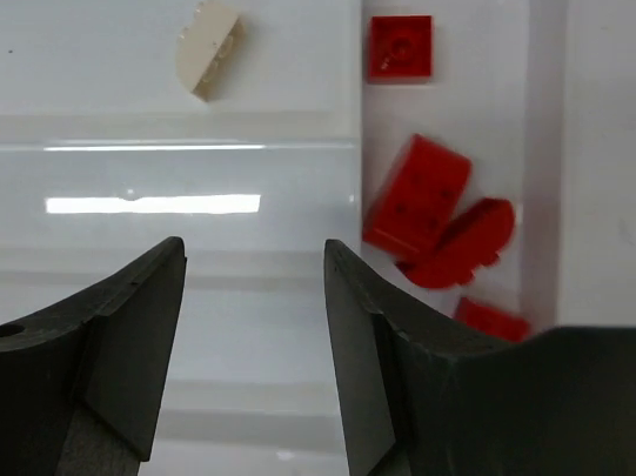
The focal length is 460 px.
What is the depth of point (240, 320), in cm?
27.0
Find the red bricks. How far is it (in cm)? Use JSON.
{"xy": [419, 195], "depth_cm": 22.4}
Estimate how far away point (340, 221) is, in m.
0.263
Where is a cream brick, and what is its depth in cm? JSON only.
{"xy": [209, 49], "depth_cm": 23.7}
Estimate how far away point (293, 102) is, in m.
0.264
